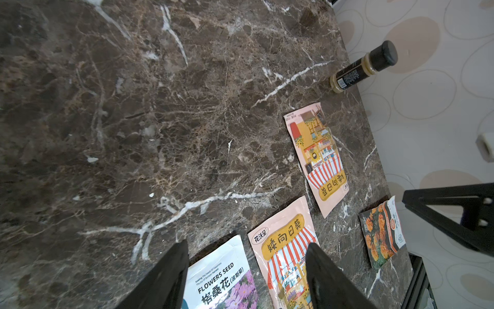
So, is the marigold packet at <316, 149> currently left of my fingers? Reply YES or NO. NO
If the marigold packet at <316, 149> marks the destination, how far should the black lid at <383, 57> travel left/right, up/down and forward/back as the camera sees it? Answer in cm. No need to be exact. Left by 10 centimeters, down by 14 centimeters and forward by 2 centimeters
